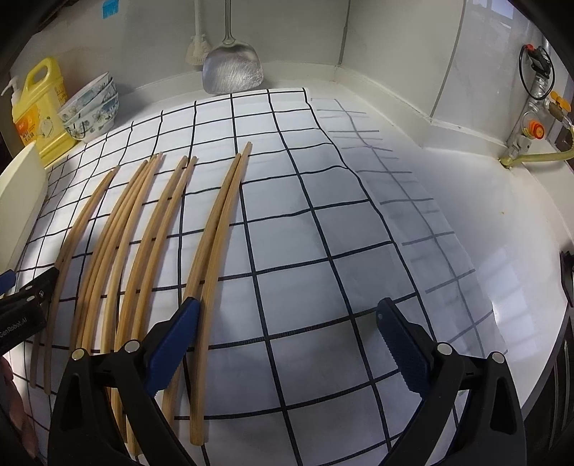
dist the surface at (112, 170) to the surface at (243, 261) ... 20 cm
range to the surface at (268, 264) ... 13 cm
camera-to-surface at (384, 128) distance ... 25 cm
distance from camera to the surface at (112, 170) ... 18 cm
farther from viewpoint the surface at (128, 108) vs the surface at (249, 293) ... The surface at (128, 108)
